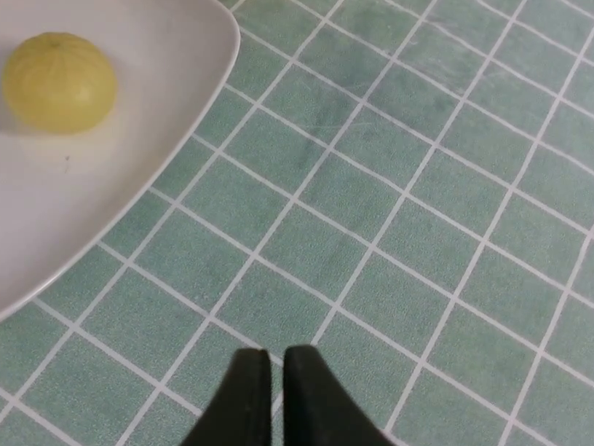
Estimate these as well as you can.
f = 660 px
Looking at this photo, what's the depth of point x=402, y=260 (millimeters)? Depth: 344 mm.
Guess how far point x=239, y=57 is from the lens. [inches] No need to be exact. Point x=239, y=57 sits about 15 in away.
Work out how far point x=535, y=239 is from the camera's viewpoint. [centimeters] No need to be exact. It's 36 cm away.
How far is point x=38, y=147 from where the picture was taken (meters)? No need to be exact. 0.34 m, roughly.
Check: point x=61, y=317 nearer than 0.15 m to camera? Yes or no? No
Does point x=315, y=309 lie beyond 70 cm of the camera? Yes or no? No
